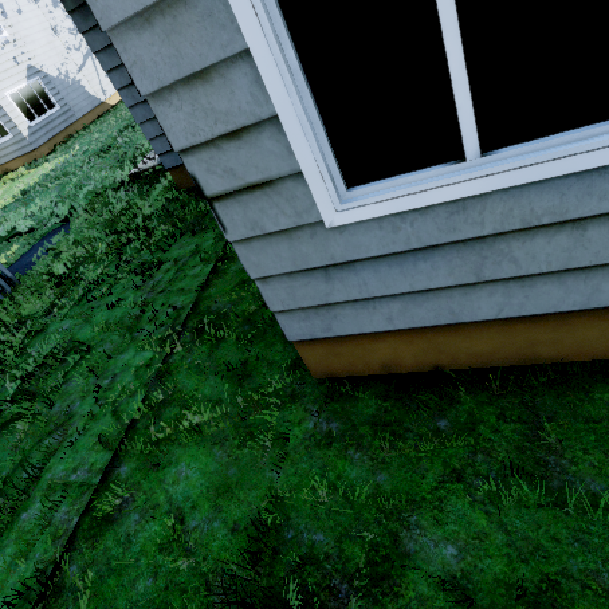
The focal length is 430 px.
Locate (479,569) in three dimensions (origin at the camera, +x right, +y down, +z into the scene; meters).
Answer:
(0.70, 1.06, 1.87)

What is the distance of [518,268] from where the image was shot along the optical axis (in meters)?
1.90

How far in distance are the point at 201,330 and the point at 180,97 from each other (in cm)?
243

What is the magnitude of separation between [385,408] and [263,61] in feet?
6.27

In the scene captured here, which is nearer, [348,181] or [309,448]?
[348,181]

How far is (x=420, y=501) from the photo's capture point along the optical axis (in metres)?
2.13

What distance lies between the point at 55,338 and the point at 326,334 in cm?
376

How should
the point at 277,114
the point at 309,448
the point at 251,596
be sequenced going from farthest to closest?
the point at 309,448 → the point at 251,596 → the point at 277,114

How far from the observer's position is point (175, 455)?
113 inches

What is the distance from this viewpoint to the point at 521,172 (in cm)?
159

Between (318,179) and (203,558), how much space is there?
201 cm

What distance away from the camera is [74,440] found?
11.0 feet

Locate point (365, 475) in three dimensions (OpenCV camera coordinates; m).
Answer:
(0.31, 0.87, 2.31)

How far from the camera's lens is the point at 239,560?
224 centimetres

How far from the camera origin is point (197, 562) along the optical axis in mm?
2308

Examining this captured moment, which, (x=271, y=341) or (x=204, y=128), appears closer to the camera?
(x=204, y=128)

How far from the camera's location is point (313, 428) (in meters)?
2.62

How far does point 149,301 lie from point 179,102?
3194 millimetres

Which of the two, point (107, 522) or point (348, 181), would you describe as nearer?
point (348, 181)

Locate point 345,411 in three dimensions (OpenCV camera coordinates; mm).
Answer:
(234, 624, 2627)

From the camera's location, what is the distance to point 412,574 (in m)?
1.94

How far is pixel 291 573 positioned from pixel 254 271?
1439 mm

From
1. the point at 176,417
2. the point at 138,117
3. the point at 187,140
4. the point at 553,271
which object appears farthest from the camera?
the point at 138,117
